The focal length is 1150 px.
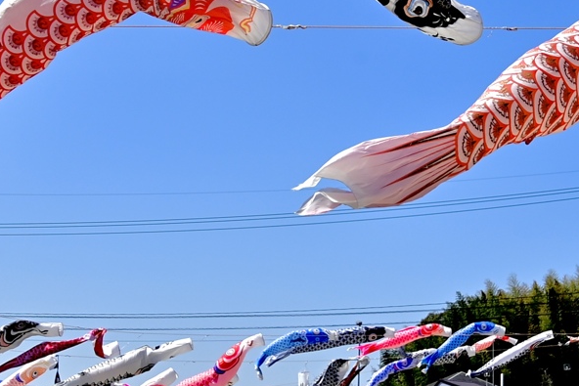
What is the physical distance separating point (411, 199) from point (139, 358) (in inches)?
1059

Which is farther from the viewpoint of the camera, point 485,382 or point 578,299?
point 578,299

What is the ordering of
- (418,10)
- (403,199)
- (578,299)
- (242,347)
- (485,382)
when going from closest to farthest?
1. (403,199)
2. (418,10)
3. (242,347)
4. (485,382)
5. (578,299)

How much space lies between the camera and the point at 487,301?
3169 inches

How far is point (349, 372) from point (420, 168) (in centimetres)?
2713

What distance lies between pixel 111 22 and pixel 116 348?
26824mm

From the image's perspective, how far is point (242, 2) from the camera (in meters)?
9.32

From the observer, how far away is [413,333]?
34655 mm

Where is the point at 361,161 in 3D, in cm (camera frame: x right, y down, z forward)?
(41, -18, 652)

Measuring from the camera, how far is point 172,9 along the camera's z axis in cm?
927

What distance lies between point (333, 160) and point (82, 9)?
338 centimetres

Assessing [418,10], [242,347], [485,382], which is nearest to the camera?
[418,10]

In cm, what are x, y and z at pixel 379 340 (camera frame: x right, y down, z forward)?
(263, 430, 3383)

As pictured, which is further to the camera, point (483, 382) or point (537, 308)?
point (537, 308)

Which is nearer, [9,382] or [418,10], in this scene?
[418,10]

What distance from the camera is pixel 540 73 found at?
7.74 m

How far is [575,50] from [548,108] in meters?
0.52

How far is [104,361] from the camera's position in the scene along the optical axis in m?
33.7

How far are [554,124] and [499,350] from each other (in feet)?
208

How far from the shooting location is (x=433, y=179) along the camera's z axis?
6.94 metres

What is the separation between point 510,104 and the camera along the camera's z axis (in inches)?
296

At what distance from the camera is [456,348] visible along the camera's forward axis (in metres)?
37.1

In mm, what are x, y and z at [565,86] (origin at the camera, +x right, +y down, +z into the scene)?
(1874, -725, 7872)
